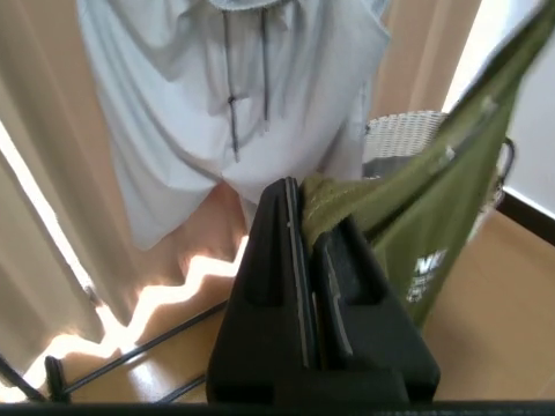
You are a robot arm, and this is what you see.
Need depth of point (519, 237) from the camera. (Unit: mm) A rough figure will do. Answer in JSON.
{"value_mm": 1309}
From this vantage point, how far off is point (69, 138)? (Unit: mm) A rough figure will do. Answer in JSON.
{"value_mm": 736}
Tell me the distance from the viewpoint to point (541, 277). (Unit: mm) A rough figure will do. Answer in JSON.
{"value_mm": 1197}
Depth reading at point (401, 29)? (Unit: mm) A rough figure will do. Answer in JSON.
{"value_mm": 1067}
